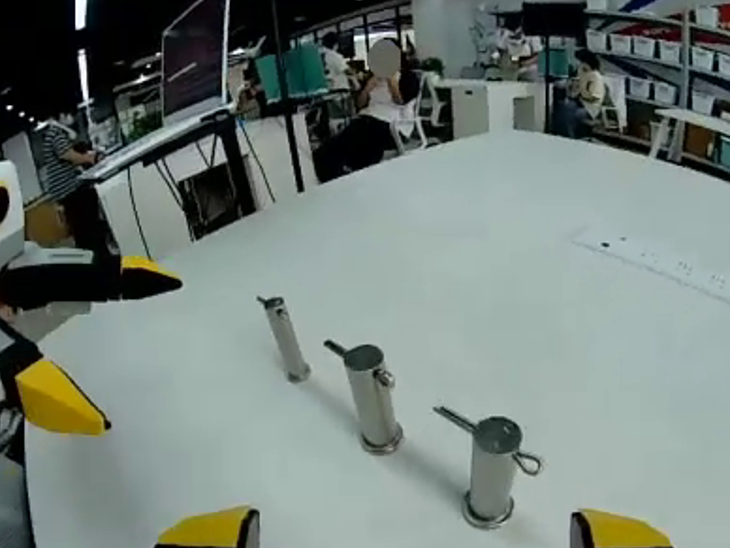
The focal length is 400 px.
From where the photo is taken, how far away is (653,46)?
3.220m

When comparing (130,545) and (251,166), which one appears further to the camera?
(251,166)

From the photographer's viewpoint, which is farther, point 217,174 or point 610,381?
point 217,174

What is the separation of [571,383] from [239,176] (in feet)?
2.626

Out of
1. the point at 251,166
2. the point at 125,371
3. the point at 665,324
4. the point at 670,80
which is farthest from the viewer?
the point at 670,80

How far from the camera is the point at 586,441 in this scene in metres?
0.188

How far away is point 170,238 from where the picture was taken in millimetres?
1923

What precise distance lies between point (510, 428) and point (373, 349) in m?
0.076

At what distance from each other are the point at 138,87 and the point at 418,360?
571.3cm

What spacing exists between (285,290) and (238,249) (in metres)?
0.154

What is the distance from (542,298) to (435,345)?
0.109m

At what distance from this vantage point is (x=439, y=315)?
0.316 m

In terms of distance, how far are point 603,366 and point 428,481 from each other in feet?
0.492

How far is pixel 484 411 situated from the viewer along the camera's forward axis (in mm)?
223

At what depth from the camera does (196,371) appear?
0.299 m

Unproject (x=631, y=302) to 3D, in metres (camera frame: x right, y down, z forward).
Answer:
(0.231, 0.016, 0.293)

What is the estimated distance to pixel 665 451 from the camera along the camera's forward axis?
166mm

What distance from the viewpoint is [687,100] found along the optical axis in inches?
123.46

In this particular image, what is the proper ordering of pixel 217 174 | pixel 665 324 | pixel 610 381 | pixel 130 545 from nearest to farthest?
1. pixel 130 545
2. pixel 610 381
3. pixel 665 324
4. pixel 217 174

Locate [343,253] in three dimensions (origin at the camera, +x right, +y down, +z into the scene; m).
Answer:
(-0.024, -0.023, 0.442)

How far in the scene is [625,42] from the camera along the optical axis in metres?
3.526

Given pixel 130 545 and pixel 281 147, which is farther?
pixel 281 147

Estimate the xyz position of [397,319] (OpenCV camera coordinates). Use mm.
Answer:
(27, 36, 320)
